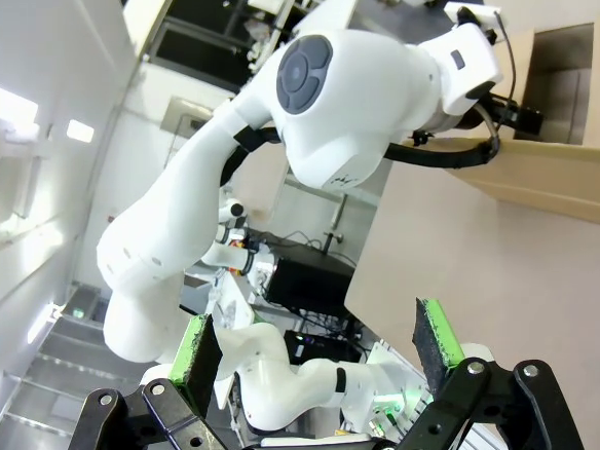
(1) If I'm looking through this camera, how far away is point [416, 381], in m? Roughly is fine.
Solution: The depth is 0.78 m.
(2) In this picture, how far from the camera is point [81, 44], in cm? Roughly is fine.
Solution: Roughly 260 cm from the viewpoint.
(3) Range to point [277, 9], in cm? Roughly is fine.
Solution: Depth: 406 cm.
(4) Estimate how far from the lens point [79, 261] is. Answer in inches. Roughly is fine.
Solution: Looks like 195 in.
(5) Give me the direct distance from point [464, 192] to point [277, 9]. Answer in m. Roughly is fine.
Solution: Roughly 4.30 m in a straight line.
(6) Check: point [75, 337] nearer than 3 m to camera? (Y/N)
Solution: N
